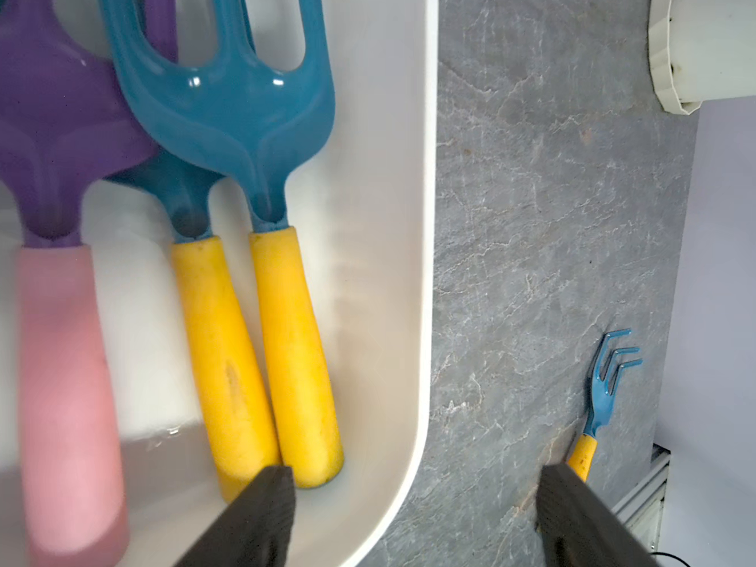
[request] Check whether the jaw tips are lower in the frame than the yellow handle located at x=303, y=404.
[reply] Yes.
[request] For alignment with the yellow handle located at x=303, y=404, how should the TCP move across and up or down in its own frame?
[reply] 4.3cm to the left; 2.9cm down.
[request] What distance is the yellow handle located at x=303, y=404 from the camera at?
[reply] About 15.6cm.
